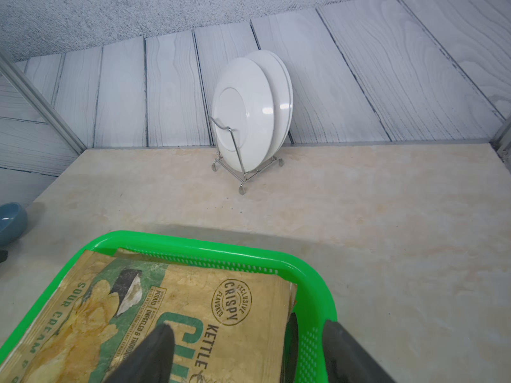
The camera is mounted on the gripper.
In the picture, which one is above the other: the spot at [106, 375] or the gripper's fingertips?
the gripper's fingertips
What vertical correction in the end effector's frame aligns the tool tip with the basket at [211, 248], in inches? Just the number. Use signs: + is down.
3.7
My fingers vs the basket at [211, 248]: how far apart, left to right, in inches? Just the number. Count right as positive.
-2.1
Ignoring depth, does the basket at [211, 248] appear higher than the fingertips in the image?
yes
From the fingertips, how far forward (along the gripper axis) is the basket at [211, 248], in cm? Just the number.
17.3
